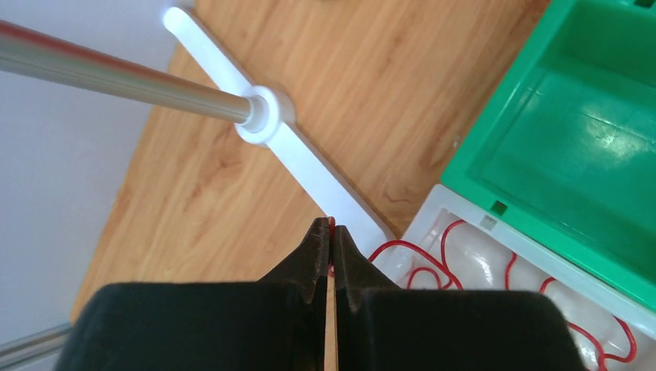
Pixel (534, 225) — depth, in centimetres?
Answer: Maybe 16.9 cm.
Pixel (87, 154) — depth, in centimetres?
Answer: Maybe 41.8 cm.
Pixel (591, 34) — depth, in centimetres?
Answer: Maybe 18.3 cm.
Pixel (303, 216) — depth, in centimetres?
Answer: Maybe 33.0 cm.
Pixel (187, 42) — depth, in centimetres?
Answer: Maybe 37.2 cm.
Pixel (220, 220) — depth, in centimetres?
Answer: Maybe 38.5 cm.
